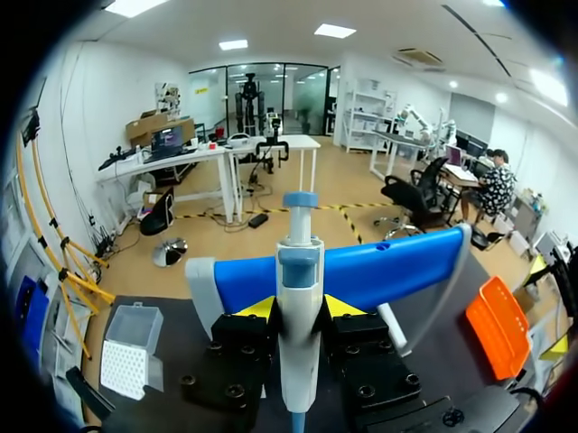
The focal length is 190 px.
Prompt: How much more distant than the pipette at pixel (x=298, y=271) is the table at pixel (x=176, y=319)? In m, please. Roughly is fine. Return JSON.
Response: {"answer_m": 0.2}

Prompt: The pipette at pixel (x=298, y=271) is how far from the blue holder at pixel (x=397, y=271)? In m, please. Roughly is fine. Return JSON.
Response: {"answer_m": 0.1}

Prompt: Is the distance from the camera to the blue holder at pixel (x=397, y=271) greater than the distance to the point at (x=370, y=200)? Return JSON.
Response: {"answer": false}

